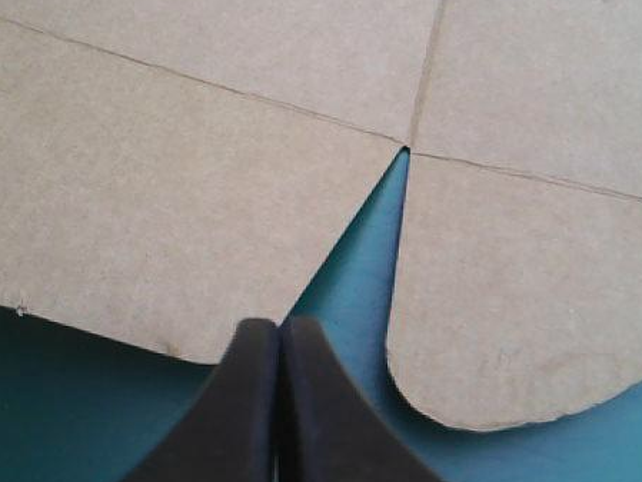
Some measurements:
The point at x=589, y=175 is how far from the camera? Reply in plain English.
The camera is separated from the point at x=589, y=175 by 23.7 centimeters.
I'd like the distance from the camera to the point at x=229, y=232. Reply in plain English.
The point at x=229, y=232 has a depth from the camera of 21.9 centimeters.
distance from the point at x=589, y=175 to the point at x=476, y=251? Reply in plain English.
In the real scene, the point at x=589, y=175 and the point at x=476, y=251 are separated by 4.7 centimeters, point to point.
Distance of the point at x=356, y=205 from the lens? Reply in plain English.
Measured from the camera, the point at x=356, y=205 is 22.9 centimeters away.
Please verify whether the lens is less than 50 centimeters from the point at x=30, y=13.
yes
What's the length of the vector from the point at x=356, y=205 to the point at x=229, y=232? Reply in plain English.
The segment joining the point at x=356, y=205 and the point at x=229, y=232 has a length of 4.2 centimeters.
